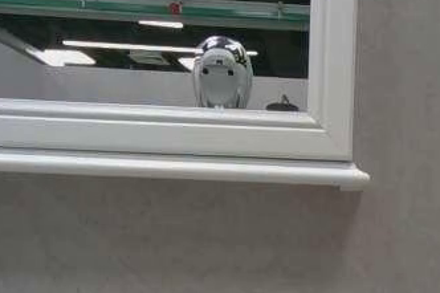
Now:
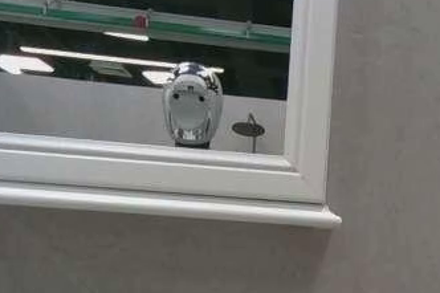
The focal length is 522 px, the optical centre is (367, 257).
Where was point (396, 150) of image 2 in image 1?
[427, 107]
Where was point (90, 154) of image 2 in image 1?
[112, 116]
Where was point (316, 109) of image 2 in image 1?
[340, 61]
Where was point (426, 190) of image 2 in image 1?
out of view
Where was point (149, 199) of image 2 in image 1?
[172, 161]
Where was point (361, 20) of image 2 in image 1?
out of view
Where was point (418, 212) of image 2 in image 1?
out of view
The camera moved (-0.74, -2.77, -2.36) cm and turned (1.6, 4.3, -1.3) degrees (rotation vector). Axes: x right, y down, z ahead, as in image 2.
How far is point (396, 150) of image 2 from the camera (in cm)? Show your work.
Same point in image 1: (427, 107)
Lens distortion: small
Without the rotation = (427, 107) rotated by (-1.6, -4.3, 1.3) degrees = (390, 124)
Shift in y = 124 − 150 = -26 px
Pixels from centre = 124 − 257 = -133 px
Depth = (focal length × move down − pixels from centre × move ahead) ÷ shift = (522 × (-2.77) − (-133) × (-2.36)) ÷ (-26) = (-1445.94 − 313.88) ÷ (-26) = -1759.82 ÷ (-26) = 67.7 cm
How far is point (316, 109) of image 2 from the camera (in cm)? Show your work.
Same point in image 1: (340, 61)
Lens distortion: small
Without the rotation = (340, 61) rotated by (-1.6, -4.3, 1.3) degrees = (305, 75)
Shift in y = 75 − 109 = -34 px
Pixels from centre = 75 − 257 = -182 px
Depth = (focal length × move down − pixels from centre × move ahead) ÷ shift = (522 × (-2.77) − (-182) × (-2.36)) ÷ (-34) = (-1445.94 − 429.52) ÷ (-34) = -1875.46 ÷ (-34) = 55.2 cm
